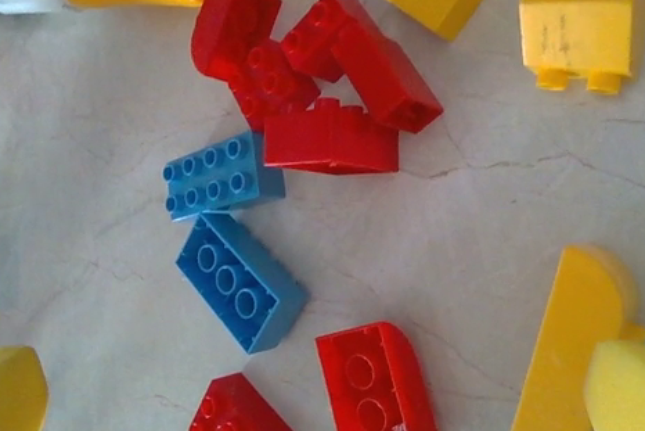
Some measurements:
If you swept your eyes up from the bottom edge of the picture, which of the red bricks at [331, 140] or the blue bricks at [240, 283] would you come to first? The blue bricks
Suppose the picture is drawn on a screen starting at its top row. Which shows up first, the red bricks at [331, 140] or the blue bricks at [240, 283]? The red bricks
